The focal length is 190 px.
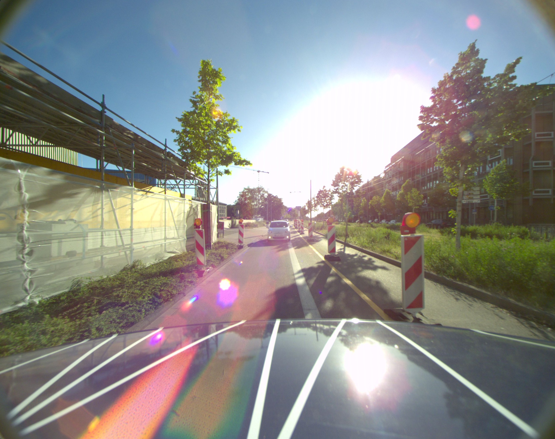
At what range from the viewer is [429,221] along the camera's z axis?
5156 cm

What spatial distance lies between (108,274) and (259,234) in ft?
55.4

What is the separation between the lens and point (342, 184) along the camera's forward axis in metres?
15.6

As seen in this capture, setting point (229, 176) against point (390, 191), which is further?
point (390, 191)

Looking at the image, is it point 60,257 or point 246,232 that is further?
point 246,232

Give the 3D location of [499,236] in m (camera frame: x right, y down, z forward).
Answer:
(14.42, 0.96, 12.70)

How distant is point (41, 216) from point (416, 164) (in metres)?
68.9

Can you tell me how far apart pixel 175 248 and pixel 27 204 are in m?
3.54

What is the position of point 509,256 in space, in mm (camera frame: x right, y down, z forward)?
(5109, 763, 4312)

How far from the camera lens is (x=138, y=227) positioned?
197 inches

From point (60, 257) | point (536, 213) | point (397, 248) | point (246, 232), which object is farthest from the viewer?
point (536, 213)

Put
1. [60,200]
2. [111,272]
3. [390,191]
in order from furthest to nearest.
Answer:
[390,191]
[60,200]
[111,272]

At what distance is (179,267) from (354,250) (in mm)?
7737

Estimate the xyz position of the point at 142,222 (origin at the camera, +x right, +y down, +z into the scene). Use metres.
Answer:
(-3.58, 0.03, 5.12)

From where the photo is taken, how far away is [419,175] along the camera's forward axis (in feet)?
177

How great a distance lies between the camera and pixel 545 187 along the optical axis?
94.4 ft

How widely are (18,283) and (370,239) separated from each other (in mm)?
11780

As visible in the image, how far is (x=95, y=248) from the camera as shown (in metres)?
3.89

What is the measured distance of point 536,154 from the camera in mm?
28955

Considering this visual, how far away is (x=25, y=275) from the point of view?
2.89 m

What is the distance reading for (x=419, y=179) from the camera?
180ft

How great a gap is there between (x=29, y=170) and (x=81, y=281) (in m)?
3.64

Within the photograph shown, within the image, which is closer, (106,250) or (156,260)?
(106,250)
